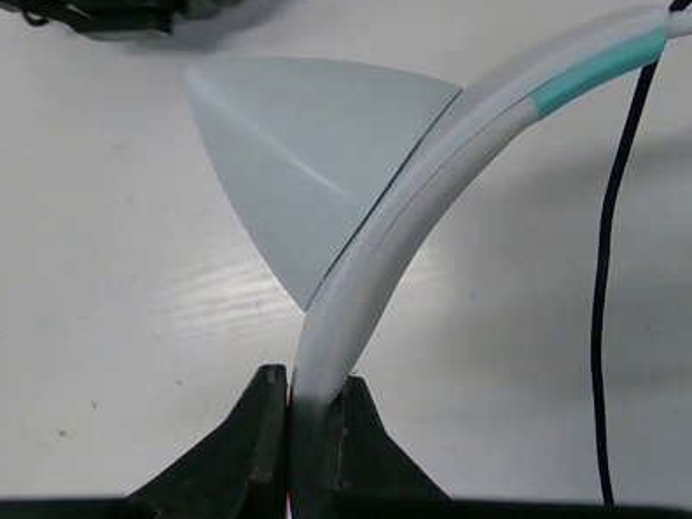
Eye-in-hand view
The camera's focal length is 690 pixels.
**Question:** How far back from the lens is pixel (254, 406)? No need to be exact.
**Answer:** 5 in.

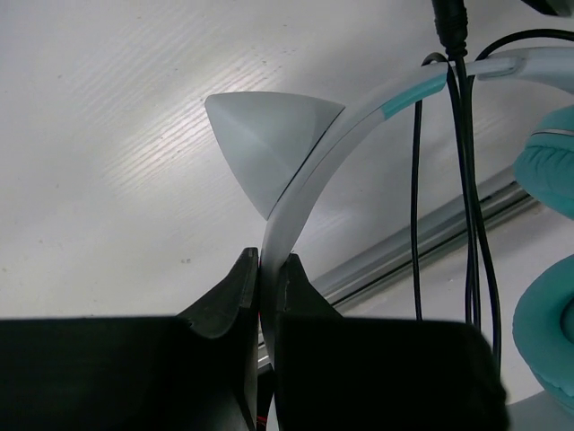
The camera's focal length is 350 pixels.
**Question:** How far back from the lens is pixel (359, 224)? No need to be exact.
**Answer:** 12 in.

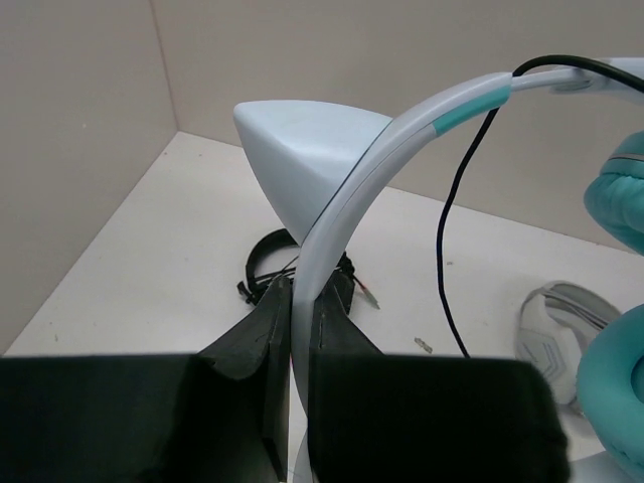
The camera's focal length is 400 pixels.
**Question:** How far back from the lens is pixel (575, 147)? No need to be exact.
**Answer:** 24 in.

